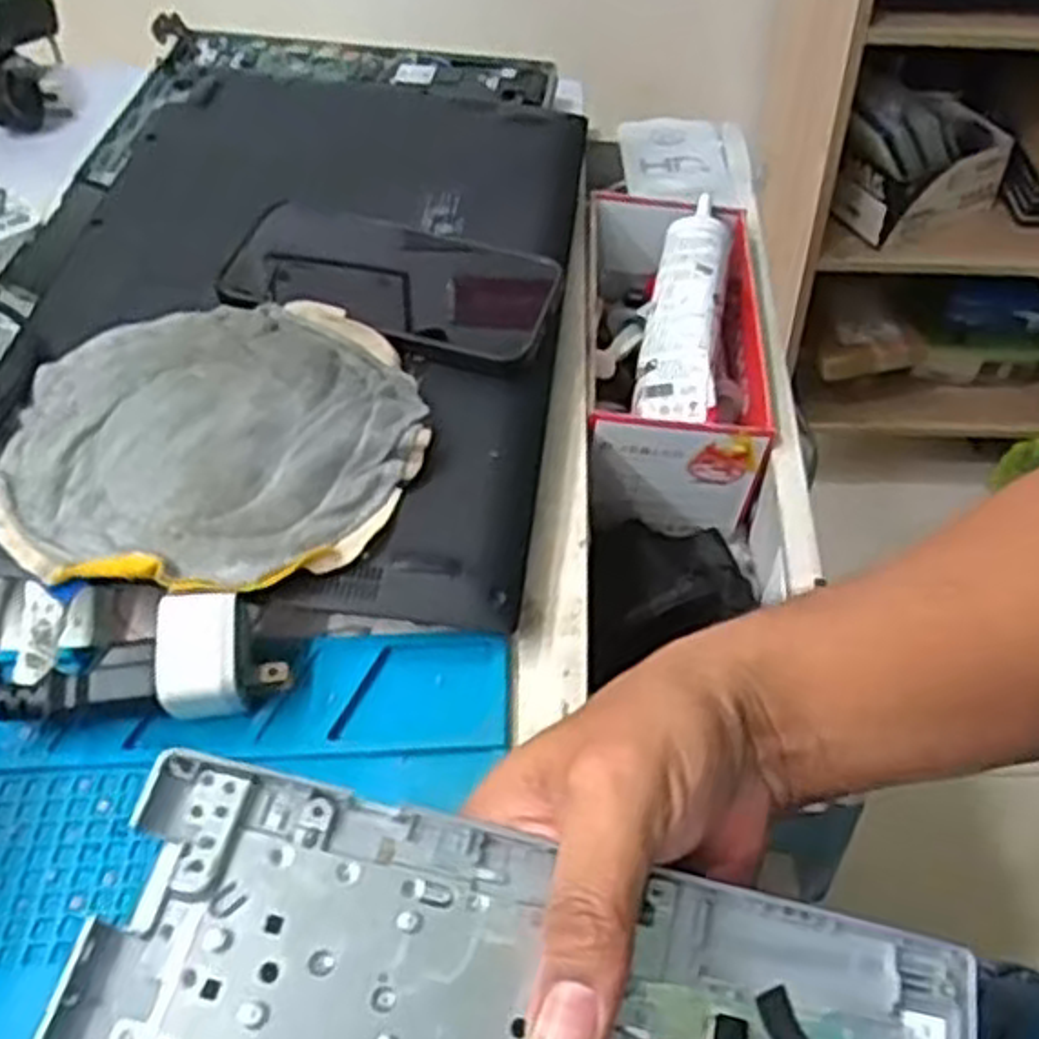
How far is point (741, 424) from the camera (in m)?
0.559
